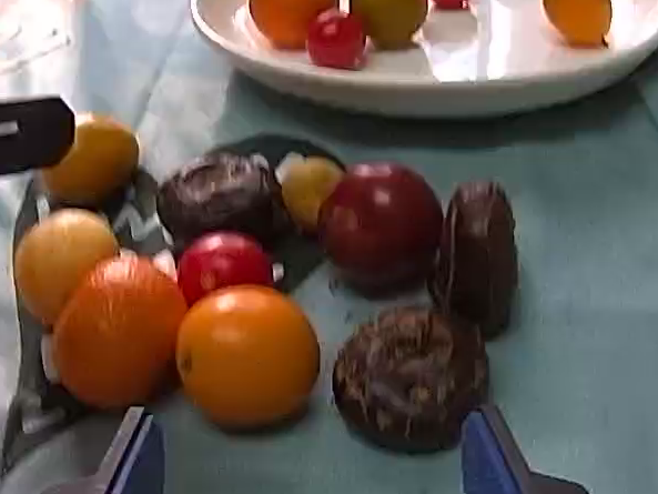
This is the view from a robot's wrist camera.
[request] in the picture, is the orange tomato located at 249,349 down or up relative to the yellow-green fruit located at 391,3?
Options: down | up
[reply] down
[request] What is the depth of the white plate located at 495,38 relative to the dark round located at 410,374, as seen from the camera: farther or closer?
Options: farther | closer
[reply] farther
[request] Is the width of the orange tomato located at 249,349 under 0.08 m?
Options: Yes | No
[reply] Yes
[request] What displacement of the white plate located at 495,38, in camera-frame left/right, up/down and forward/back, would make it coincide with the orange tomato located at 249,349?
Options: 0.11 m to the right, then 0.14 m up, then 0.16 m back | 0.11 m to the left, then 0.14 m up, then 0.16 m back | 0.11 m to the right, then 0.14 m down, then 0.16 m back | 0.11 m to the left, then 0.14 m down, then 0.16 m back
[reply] 0.11 m to the left, then 0.14 m down, then 0.16 m back
